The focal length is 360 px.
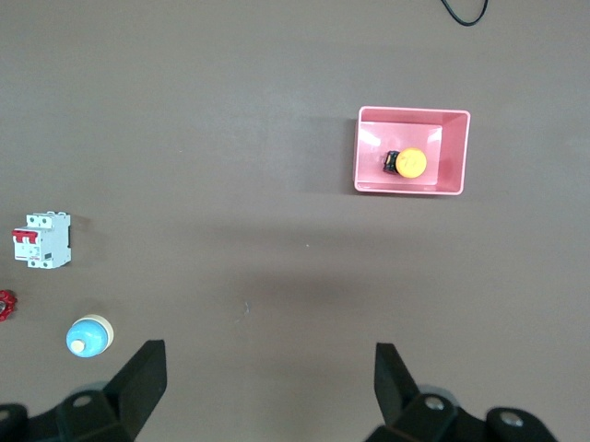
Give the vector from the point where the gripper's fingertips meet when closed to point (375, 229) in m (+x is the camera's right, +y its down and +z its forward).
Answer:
(0.131, -0.049, 0.385)

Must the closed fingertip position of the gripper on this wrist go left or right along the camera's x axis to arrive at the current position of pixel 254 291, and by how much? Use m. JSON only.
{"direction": "left", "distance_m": 0.056}

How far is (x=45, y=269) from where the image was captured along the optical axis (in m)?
0.557

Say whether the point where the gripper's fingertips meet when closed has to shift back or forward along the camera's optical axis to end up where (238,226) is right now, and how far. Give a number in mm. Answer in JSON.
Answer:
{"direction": "forward", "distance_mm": 384}

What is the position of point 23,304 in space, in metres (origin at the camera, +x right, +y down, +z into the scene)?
(-0.438, 0.131, 0.566)

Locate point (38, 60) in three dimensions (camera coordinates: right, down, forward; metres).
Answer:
(-0.375, -0.235, 0.511)

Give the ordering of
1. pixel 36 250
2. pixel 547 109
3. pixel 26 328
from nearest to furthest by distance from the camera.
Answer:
pixel 36 250 < pixel 547 109 < pixel 26 328

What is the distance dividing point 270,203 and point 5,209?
0.409 m

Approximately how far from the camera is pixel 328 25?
0.506 metres

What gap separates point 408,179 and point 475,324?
0.261m

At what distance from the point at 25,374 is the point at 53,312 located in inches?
4.75

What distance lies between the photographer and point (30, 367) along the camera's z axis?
582 millimetres

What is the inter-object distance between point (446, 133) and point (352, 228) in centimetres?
19.2

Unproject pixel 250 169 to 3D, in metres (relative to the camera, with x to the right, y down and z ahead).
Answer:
(-0.070, -0.079, 0.535)

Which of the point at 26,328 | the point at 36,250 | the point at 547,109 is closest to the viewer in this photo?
the point at 36,250

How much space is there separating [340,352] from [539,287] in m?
0.333

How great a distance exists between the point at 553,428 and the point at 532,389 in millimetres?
82

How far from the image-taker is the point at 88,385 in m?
0.586

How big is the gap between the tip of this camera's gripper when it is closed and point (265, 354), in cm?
44.3

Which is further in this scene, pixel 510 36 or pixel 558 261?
pixel 558 261

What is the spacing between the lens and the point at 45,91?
1.699 ft

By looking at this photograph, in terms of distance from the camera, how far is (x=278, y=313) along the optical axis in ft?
1.862

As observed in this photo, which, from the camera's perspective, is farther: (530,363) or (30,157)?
(530,363)

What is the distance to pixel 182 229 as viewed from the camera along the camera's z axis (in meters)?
0.548

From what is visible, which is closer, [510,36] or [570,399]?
[510,36]

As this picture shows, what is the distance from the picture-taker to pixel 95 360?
1.903 ft

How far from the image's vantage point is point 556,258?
555 millimetres
